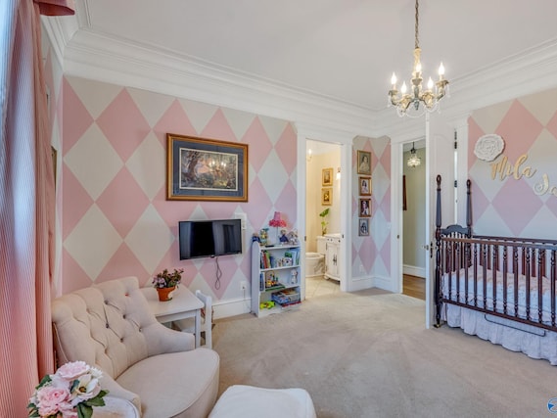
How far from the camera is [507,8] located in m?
2.18

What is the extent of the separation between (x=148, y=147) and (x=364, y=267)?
3.53 meters

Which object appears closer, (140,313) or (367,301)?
(140,313)

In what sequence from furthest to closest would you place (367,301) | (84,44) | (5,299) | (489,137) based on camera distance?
(367,301) > (489,137) > (84,44) > (5,299)

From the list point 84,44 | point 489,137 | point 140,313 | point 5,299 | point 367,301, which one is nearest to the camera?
point 5,299

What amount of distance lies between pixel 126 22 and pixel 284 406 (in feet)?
9.78

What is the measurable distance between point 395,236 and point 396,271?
1.76 ft

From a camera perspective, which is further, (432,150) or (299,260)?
(299,260)

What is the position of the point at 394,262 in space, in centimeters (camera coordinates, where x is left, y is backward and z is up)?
(-180, -450, -83)

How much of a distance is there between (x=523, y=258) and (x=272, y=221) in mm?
2648

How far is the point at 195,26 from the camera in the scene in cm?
253

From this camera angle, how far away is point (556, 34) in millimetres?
2519

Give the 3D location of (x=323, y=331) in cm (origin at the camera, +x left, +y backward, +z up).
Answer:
(-47, -303, -126)

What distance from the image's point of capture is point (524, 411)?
69.4 inches

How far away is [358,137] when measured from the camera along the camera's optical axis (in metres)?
4.63

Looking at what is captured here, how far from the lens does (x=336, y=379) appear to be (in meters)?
2.17

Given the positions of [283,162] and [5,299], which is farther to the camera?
[283,162]

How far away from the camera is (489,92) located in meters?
3.32

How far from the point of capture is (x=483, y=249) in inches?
109

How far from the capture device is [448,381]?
6.86 ft

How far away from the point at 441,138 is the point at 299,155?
1742mm

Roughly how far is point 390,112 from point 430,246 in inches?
91.8

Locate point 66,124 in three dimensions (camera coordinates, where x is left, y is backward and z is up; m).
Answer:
(1.88, -2.71, 0.75)
